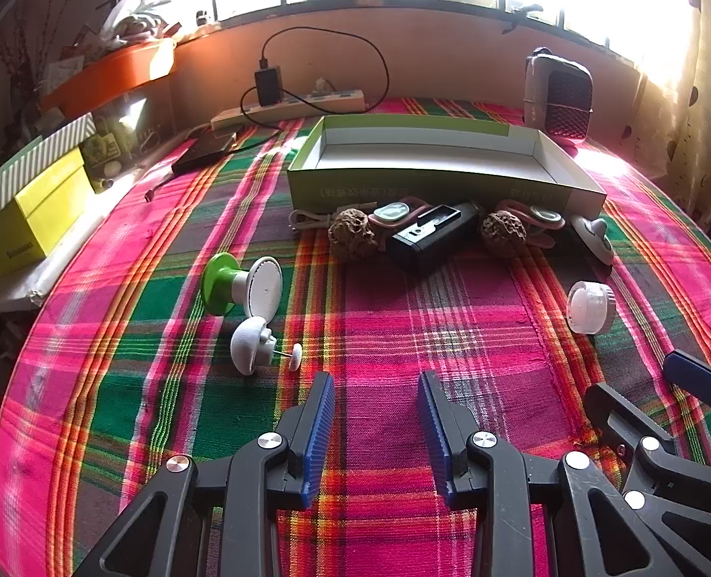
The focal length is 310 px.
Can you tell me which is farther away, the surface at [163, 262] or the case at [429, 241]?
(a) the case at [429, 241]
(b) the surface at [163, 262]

(b) the surface at [163, 262]

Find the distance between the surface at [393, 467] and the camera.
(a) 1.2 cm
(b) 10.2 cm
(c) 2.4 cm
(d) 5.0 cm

(b) 10.2 cm

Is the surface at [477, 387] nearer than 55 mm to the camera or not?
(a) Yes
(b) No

(b) No

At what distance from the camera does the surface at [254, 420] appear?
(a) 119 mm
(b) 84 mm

(a) 119 mm

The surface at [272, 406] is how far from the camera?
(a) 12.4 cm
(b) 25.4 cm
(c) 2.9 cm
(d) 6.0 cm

(a) 12.4 cm

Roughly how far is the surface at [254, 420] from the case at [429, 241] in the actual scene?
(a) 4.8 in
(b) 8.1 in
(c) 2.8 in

(a) 4.8 in

